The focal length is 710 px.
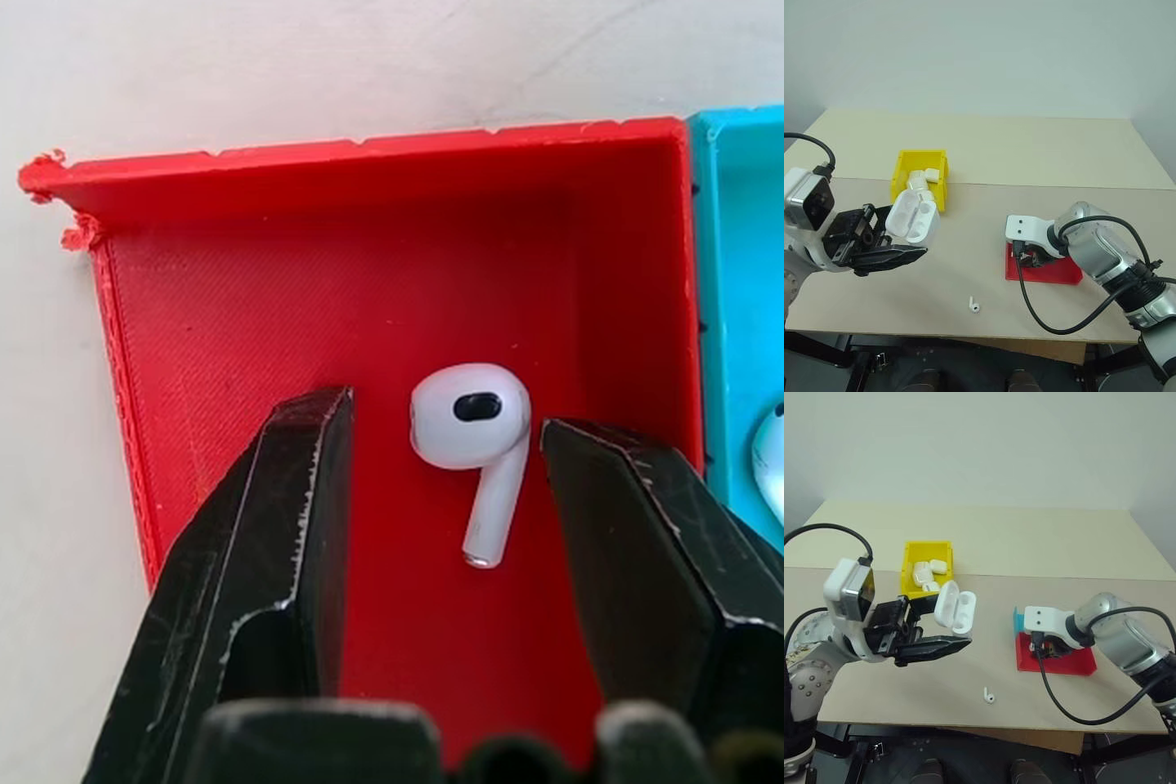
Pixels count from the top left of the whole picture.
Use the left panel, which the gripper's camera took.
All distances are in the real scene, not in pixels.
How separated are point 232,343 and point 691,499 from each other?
6.4 cm

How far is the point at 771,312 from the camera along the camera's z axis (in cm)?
11.0

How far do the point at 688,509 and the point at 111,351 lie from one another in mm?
78

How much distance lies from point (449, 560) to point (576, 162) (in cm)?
5.9

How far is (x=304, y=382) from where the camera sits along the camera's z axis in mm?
104

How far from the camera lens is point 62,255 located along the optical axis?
0.328 feet

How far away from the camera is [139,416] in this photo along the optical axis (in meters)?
0.102

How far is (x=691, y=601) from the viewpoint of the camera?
0.209 ft

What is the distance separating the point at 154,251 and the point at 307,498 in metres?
0.048

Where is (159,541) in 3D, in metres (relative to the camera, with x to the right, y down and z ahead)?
(-0.035, 0.023, 0.107)

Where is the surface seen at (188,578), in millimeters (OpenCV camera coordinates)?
(-18, 17, 64)

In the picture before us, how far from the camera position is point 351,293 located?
0.339 feet

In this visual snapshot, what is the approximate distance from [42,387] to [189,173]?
0.046m

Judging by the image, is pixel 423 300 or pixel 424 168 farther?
pixel 423 300

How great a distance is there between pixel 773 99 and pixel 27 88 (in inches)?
4.36

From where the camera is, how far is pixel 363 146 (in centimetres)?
7.3

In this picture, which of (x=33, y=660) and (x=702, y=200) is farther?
(x=33, y=660)

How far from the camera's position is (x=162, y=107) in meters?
0.100

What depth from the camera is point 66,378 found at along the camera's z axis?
3.99 inches

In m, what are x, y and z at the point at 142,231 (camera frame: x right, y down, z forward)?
(-0.035, -0.023, 0.100)

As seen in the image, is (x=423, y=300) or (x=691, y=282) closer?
(x=691, y=282)
